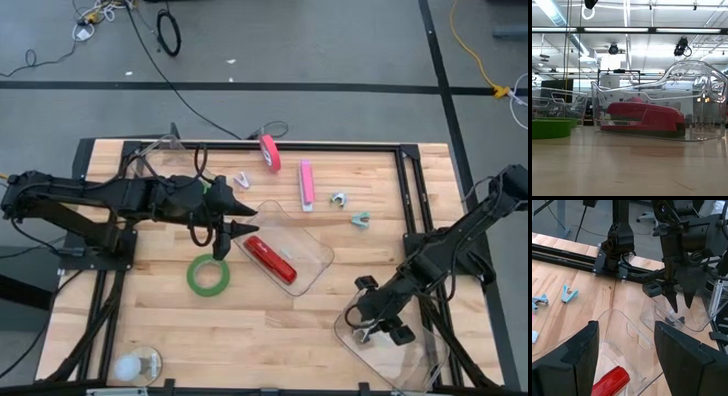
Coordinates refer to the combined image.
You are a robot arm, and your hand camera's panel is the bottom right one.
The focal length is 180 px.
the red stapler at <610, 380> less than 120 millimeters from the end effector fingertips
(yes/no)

No.

